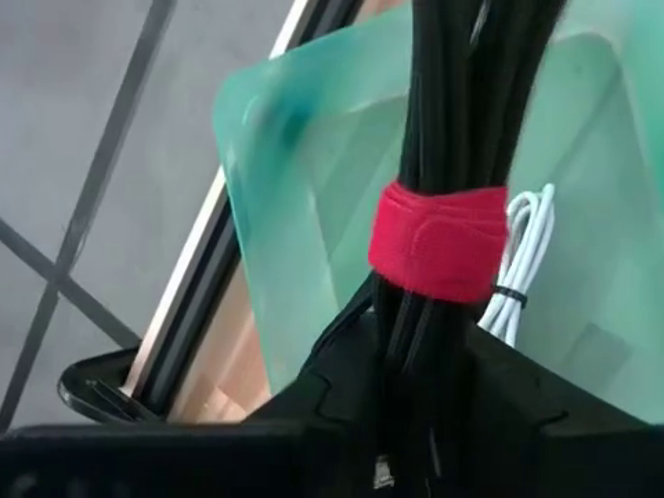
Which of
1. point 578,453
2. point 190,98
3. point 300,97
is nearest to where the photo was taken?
point 578,453

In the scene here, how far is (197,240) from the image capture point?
294mm

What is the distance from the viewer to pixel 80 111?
1.616 meters

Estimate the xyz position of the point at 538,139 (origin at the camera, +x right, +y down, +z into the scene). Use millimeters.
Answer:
(101, -54, 211)

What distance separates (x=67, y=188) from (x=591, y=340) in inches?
71.29

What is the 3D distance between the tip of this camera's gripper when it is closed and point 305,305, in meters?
0.148

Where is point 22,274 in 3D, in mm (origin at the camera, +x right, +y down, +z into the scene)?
(-1148, 96, 1767)

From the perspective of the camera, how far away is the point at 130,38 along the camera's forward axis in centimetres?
151.1

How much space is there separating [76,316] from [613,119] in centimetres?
180.4

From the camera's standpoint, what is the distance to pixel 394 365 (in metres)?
0.078

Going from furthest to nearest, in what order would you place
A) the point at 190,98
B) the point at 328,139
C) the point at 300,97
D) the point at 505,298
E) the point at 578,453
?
the point at 190,98, the point at 328,139, the point at 300,97, the point at 505,298, the point at 578,453

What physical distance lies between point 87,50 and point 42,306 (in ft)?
3.038

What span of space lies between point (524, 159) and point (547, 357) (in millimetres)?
98

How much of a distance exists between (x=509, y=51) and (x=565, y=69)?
0.171 meters

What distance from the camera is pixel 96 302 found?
63.28 inches

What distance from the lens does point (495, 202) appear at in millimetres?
71

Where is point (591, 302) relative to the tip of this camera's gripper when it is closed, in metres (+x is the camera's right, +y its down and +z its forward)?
(0.103, 0.005, 0.094)

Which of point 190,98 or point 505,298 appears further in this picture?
point 190,98

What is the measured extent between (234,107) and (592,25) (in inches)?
6.75

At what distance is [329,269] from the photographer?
260mm

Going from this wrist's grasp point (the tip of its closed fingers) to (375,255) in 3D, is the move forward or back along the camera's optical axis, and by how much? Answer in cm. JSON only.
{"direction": "back", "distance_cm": 3.1}

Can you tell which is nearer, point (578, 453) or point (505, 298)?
point (578, 453)

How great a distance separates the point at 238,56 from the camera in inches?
52.58

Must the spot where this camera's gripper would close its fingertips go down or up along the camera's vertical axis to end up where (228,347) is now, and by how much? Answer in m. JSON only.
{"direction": "down", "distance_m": 0.043}

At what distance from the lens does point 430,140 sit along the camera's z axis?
2.73 inches

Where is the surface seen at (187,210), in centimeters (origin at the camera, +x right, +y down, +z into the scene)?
(-44.3, -11.7, 143.1)

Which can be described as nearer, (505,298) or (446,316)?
(446,316)
